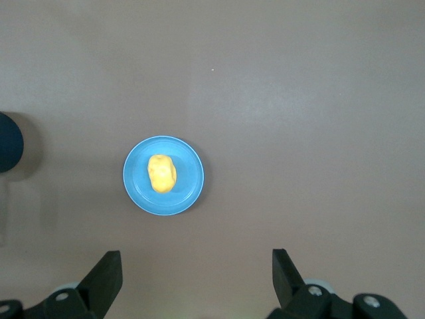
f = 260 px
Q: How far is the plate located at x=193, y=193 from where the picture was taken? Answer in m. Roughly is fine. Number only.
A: 0.64
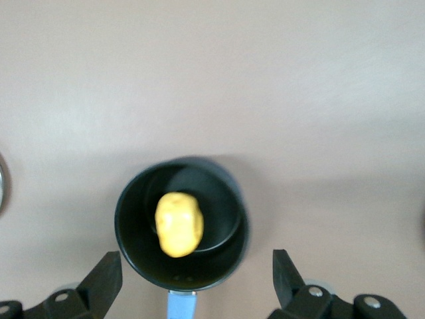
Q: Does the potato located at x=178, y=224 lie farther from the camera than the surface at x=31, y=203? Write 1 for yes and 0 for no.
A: 0
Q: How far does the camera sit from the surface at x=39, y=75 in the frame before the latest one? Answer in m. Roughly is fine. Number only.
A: 0.63
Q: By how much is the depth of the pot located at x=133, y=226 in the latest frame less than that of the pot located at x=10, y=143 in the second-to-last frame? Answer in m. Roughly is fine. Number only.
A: 0.23
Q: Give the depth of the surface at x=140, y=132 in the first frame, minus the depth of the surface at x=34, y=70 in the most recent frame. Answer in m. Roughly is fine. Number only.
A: 0.24
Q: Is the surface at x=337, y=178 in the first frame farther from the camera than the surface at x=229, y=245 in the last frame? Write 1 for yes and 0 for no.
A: 1
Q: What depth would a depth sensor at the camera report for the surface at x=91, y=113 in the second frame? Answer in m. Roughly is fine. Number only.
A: 0.40
